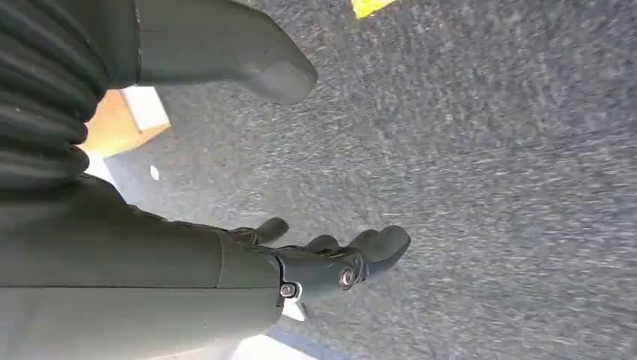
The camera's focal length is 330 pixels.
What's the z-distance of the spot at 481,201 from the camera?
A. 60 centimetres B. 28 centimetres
A.
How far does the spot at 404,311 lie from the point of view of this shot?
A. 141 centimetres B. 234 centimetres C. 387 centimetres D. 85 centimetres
D.
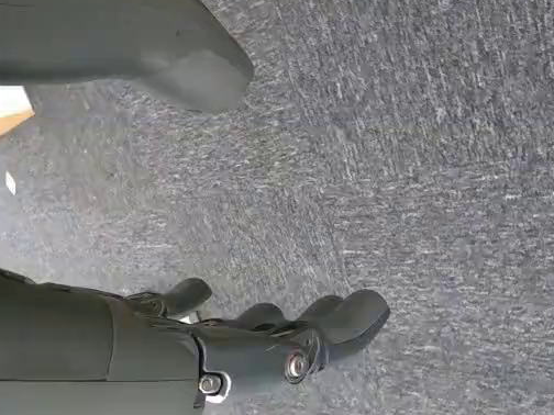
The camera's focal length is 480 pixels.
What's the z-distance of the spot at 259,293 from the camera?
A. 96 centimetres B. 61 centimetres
A.
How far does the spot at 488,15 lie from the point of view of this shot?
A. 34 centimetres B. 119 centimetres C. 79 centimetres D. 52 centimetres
D.
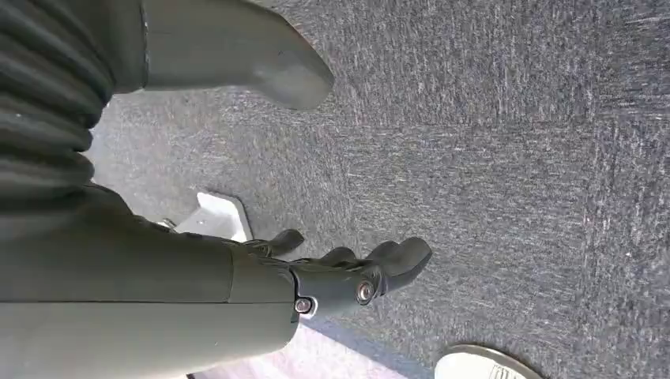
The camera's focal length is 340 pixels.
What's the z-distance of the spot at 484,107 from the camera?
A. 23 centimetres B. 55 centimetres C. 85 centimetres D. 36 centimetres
B.
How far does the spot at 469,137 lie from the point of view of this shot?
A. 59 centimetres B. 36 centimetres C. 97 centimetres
A.
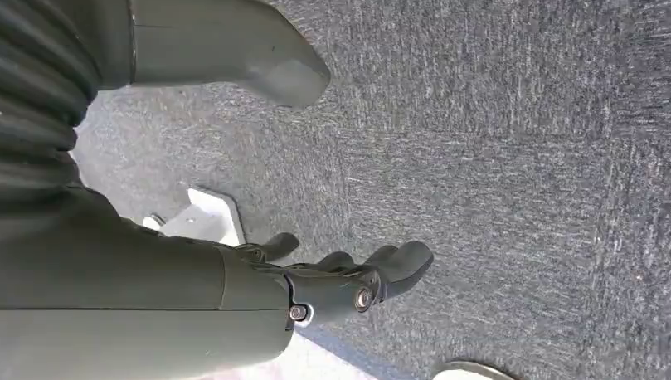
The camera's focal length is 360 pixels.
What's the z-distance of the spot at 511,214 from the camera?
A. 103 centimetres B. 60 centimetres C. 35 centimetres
B.
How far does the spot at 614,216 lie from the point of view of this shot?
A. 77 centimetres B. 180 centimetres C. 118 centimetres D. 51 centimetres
D.
